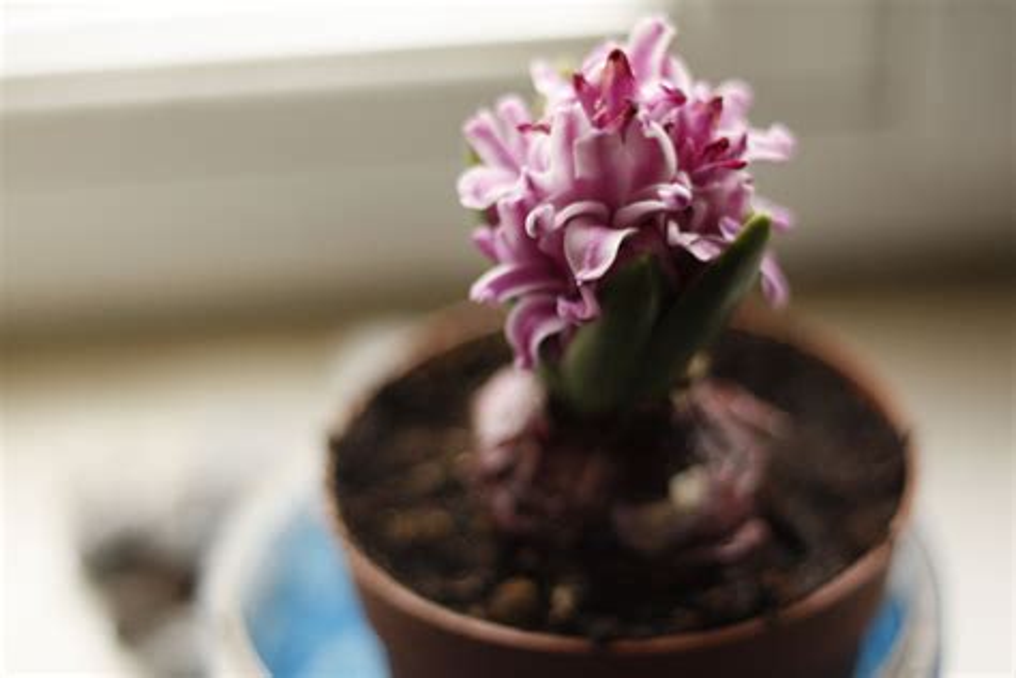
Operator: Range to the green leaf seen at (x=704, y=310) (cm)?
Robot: Depth: 40.7 cm.
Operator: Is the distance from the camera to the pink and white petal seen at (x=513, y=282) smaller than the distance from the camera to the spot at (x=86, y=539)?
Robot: Yes
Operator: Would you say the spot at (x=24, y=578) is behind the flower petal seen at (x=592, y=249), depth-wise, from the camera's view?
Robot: Yes
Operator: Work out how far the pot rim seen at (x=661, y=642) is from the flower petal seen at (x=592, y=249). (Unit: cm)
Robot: About 8.2 cm, straight-line.
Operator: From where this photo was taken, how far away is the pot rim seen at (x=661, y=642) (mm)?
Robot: Roughly 420 mm.
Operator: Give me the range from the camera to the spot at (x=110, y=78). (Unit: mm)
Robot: Around 572 mm.
